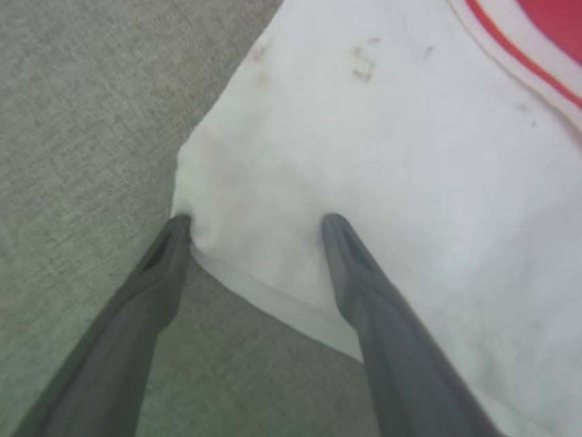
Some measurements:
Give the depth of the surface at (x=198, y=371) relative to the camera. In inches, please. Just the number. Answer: 3.6
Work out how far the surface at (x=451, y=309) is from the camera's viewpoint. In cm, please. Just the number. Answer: 10.7
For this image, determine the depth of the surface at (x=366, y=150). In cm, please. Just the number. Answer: 10.3
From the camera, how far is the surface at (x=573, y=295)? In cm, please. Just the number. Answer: 11.3
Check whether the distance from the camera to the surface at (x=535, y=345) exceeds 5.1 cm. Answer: Yes.
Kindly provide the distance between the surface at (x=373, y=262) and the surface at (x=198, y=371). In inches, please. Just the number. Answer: 2.2
